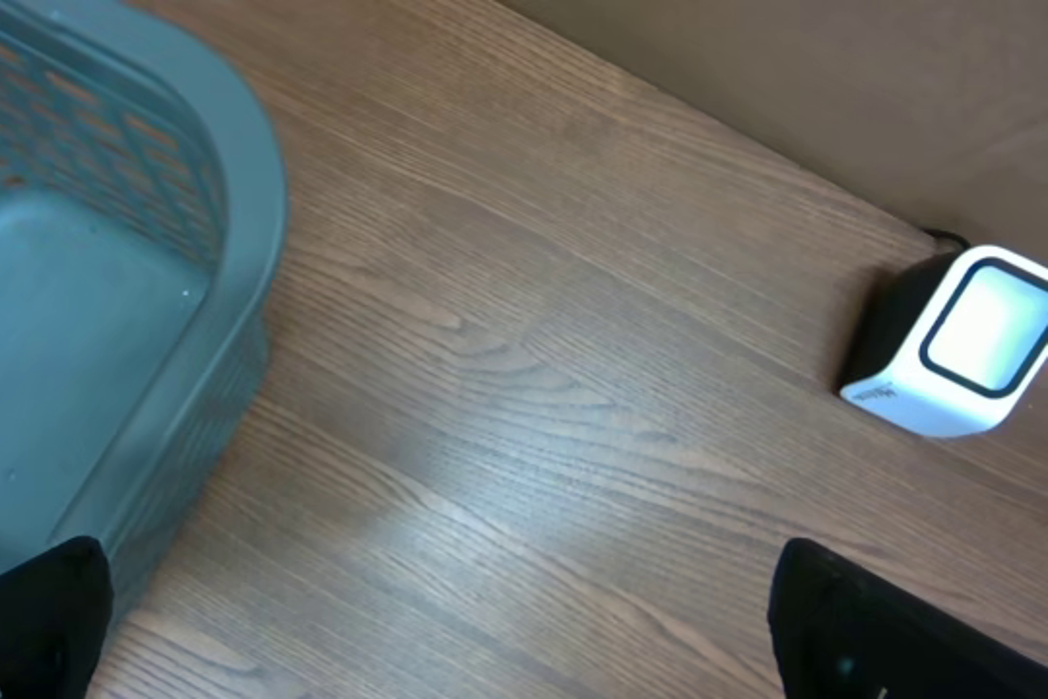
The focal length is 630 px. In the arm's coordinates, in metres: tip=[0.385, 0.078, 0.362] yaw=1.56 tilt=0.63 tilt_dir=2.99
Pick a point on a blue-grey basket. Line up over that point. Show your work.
Blue-grey basket: pixel (63, 404)
Spot straight below the gripper: (375, 482)
Offset right in the picture ~ -0.218 m
Offset up in the picture ~ 0.051 m
Picture right, in the arm's axes = (cos(yaw), sin(yaw)) = (cos(1.56), sin(1.56)) = (0.011, 1.000)
Picture up, in the arm's axes = (-sin(yaw), cos(yaw)) = (-1.000, 0.011)
Move = offset right * picture right + offset up * picture up = -0.218 * (0.011, 1.000) + 0.051 * (-1.000, 0.011) = (-0.053, -0.217) m
New position = tip + move = (0.385, 0.078) + (-0.053, -0.217) = (0.332, -0.139) m
Length of the move = sqrt((-0.053)**2 + (-0.217)**2) = 0.223 m
Already lined up (within 0.02 m)? 0.223 >= 0.02, so no
